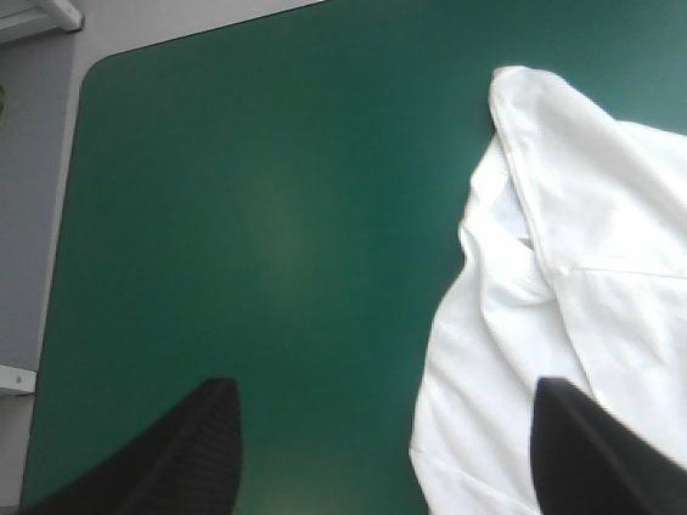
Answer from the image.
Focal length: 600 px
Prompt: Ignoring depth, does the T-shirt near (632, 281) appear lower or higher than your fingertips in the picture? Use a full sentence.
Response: In the picture, the T-shirt near (632, 281) appears higher than the fingertips.

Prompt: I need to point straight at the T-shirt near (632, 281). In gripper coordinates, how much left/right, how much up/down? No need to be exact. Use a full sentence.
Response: It's 6 inches right and 3 inches down in the gripper's frame.

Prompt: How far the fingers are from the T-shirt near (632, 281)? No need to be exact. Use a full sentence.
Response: The gap between the jaw tips and the T-shirt near (632, 281) is about 12 inches.

